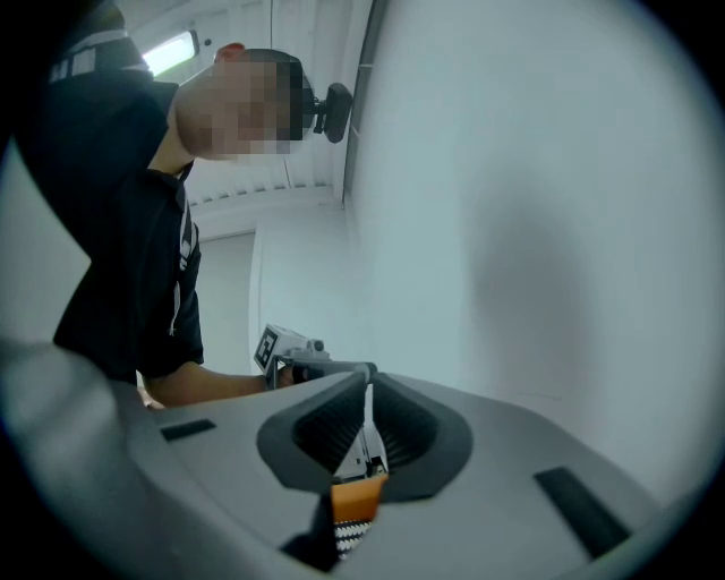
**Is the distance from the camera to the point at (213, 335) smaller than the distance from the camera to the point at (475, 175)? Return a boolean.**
false

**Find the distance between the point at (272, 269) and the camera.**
137 centimeters

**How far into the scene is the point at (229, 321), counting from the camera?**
129 centimeters

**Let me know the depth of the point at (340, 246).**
157 centimeters

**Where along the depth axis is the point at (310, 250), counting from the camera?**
150 centimeters

